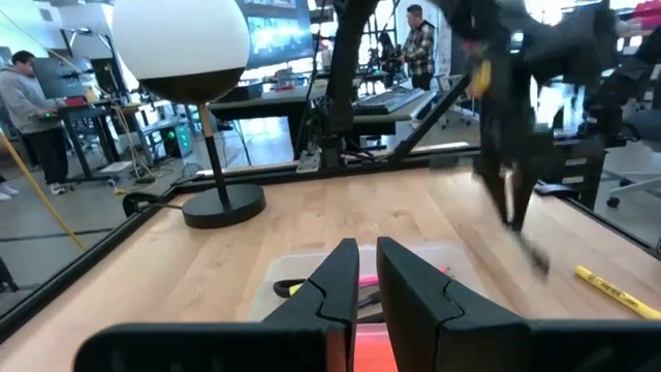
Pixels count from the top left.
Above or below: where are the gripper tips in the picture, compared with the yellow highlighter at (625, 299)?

above

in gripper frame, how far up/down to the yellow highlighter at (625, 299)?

down 150 millimetres

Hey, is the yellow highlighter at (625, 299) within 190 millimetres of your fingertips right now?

no

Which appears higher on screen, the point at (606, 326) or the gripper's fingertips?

the gripper's fingertips

